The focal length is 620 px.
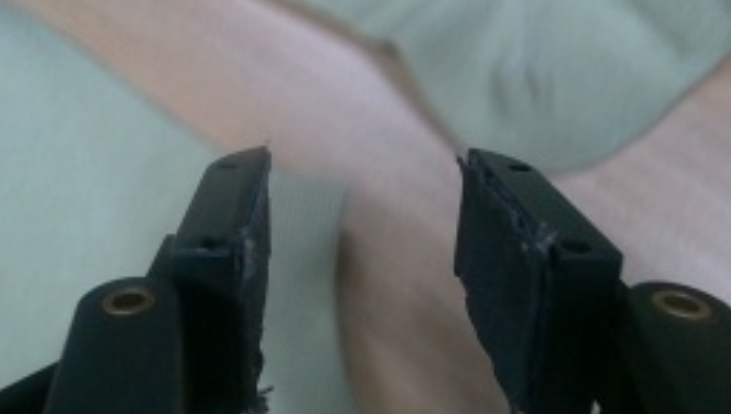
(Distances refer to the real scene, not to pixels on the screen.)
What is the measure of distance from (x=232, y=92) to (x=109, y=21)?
0.042m

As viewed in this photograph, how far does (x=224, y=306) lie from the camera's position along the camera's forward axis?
0.074m

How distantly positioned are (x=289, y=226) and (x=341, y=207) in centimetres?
1.3

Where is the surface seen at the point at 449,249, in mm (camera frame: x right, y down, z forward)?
(18, 9, 139)

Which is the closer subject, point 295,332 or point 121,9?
point 295,332

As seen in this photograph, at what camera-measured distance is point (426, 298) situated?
0.137 meters

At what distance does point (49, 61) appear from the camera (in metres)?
0.156

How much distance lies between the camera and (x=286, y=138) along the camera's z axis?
148 mm

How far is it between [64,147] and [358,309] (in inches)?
3.29

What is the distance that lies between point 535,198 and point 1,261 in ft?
0.405

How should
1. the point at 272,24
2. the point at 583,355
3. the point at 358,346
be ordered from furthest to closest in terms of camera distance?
the point at 272,24
the point at 358,346
the point at 583,355

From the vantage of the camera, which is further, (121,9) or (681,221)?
(121,9)

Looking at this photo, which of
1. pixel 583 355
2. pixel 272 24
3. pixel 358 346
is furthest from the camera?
pixel 272 24

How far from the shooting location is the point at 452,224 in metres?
0.141

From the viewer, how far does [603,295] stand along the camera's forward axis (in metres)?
0.076

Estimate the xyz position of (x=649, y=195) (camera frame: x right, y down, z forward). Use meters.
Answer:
(0.061, -0.003, 0.141)

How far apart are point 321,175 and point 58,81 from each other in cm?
7.5

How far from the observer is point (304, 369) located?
0.438ft

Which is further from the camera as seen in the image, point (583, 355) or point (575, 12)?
point (575, 12)

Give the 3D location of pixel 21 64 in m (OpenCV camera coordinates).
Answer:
(-0.092, -0.038, 0.156)

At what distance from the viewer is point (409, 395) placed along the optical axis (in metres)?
0.132

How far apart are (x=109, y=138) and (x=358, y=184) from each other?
0.063m

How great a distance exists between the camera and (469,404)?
0.431ft
